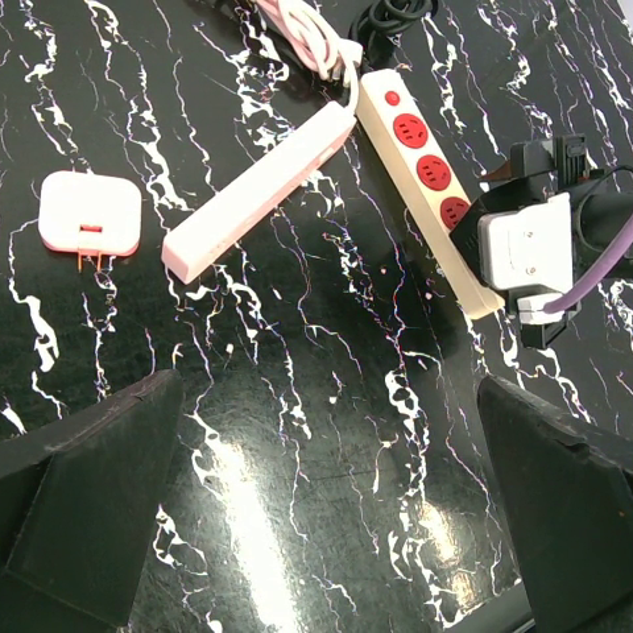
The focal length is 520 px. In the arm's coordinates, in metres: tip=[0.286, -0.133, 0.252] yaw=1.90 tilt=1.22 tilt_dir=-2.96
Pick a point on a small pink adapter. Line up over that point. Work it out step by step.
Small pink adapter: at (89, 210)
Spot straight below the gripper: (202, 447)
Gap right in the picture: about -0.097 m
Gap up in the picture: about 0.155 m
Picture right, in the arm's axes = (cos(yaw), sin(yaw)) = (cos(1.90), sin(1.90)) = (-0.323, 0.946)
Picture up, in the arm's axes = (-sin(yaw), cos(yaw)) = (-0.946, -0.323)
Move = gap right * picture right + gap up * picture up = -0.097 * (-0.323, 0.946) + 0.155 * (-0.946, -0.323) = (-0.115, -0.142) m
Target = tip + move = (0.286, -0.133) + (-0.115, -0.142) = (0.171, -0.275) m
Distance to move = sqrt((-0.115)^2 + (-0.142)^2) = 0.183 m
Lined up before the move (within 0.02 m)? 0.183 >= 0.02, so no
